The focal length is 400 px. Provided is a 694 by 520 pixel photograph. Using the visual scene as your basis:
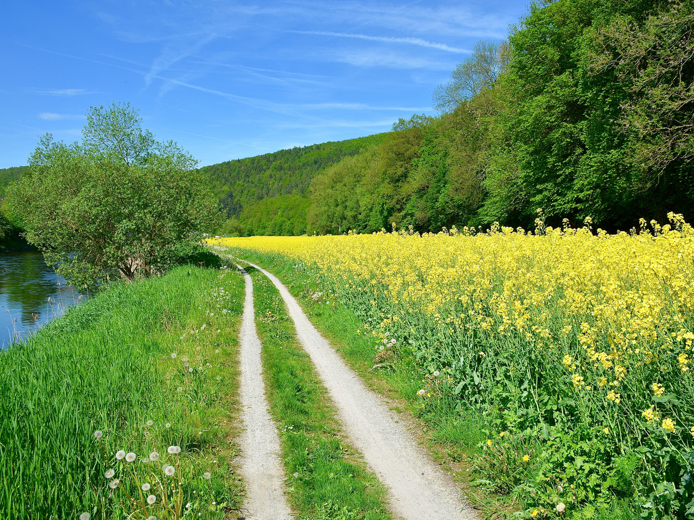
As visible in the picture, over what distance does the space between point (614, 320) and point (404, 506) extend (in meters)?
3.10

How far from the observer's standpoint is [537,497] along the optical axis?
3784 millimetres

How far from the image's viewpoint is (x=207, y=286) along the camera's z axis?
1545 cm

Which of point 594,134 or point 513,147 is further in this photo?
point 513,147

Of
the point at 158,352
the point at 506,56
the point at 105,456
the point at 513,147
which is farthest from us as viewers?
the point at 506,56

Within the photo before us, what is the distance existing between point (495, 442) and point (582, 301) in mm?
2043

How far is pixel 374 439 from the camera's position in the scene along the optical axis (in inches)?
220

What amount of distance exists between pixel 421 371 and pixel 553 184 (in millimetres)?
22298

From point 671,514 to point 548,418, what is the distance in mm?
1627

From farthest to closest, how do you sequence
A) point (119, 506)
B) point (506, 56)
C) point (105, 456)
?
point (506, 56), point (105, 456), point (119, 506)

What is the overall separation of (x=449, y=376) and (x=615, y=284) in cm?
285

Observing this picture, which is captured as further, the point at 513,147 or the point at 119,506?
the point at 513,147

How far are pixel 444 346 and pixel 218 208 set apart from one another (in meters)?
23.8

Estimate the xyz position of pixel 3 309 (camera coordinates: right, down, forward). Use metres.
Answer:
(-16.13, 2.34, 19.34)

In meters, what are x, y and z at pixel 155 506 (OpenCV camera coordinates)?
(-1.75, 2.26, 3.72)

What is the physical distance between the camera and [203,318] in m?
11.0

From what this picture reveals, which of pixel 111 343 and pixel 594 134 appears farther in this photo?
pixel 594 134

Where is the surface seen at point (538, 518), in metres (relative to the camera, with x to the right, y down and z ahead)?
(1.78, 2.40, 3.65)

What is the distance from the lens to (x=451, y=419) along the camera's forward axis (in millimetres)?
5557

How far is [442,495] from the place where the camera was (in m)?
4.32

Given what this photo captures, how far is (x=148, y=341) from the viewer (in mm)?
8868

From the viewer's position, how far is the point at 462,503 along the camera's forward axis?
4167 millimetres

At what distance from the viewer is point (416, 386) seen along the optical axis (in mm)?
6678
